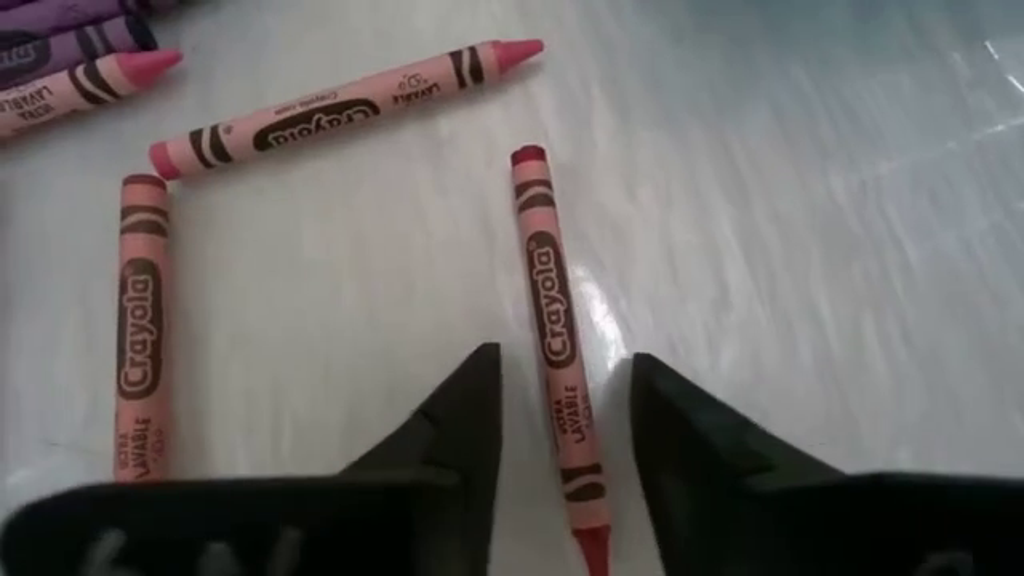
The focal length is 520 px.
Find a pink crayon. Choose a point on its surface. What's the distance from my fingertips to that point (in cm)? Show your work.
Where the fingertips would meet: at (568, 378), depth ≈ 10.9 cm
Pink crayon: at (218, 144), depth ≈ 10.9 cm
Ahead = object depth - fingertip depth = 10.9 - 10.9 = 0.0 cm
Right of the fingertips ≈ -7.4 cm
Down from the fingertips ≈ -4.9 cm
Distance = √(ahead² + right² + down²) = √(0.0² + (-7.4)² + (-4.9)²) = 8.9 cm
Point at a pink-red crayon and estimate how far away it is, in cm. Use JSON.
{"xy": [144, 279], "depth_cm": 10.5}
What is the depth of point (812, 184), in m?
0.12
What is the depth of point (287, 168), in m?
0.12
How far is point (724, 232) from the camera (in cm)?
11.1
